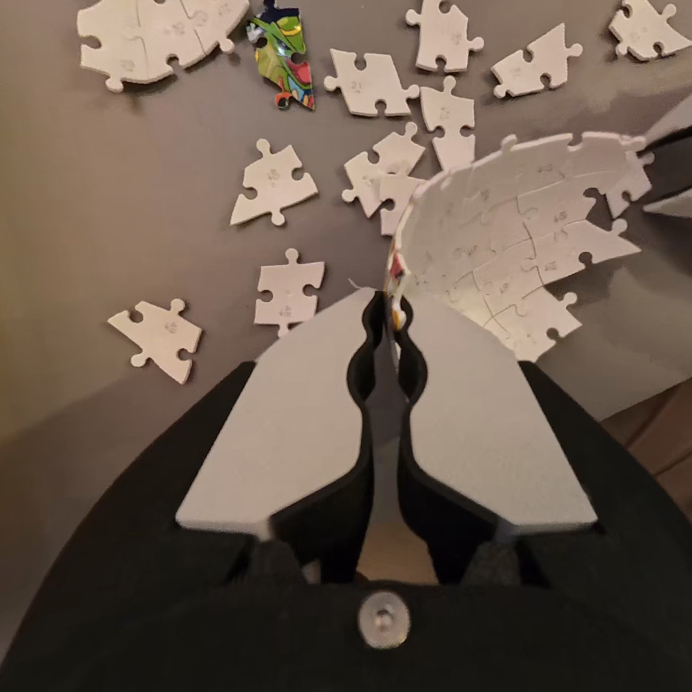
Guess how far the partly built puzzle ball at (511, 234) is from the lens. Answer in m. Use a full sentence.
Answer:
Seen from the camera, the partly built puzzle ball at (511, 234) lies at a depth of 0.177 m.
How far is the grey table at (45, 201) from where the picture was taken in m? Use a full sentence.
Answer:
The estimated depth of the grey table at (45, 201) from the camera is 0.189 m.
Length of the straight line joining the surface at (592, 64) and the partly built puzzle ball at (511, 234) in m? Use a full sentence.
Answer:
As the crow flies, the surface at (592, 64) to the partly built puzzle ball at (511, 234) is 0.098 m.
